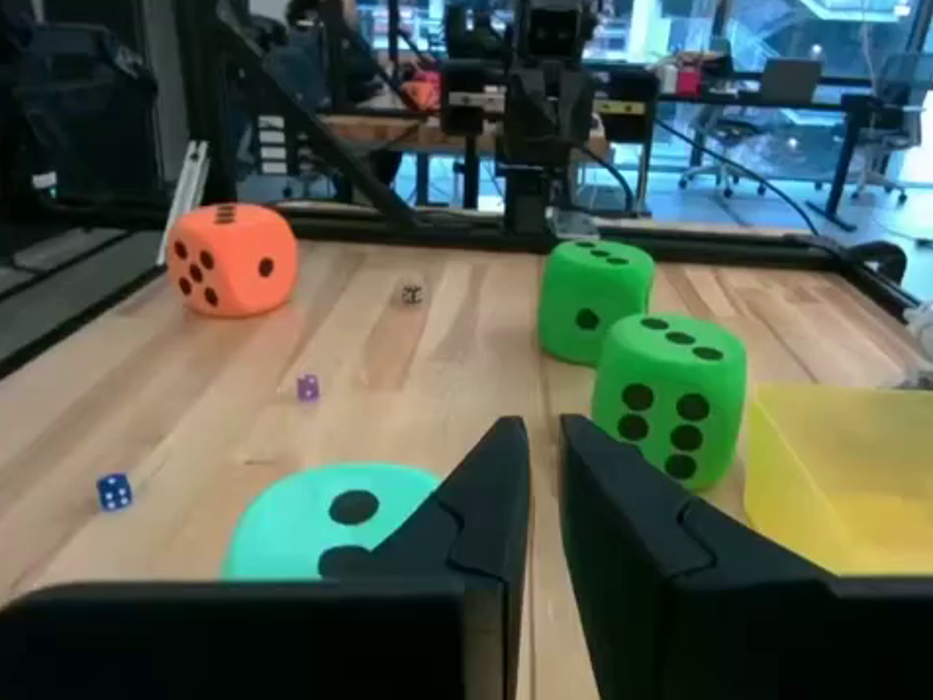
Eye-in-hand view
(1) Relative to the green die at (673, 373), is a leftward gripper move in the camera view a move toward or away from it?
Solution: away from
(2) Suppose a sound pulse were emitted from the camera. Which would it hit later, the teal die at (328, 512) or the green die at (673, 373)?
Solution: the green die
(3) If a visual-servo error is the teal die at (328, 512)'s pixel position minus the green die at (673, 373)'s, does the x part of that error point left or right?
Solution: left
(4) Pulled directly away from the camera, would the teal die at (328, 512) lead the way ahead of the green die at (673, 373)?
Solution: no
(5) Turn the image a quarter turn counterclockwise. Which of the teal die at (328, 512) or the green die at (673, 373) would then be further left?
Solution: the green die
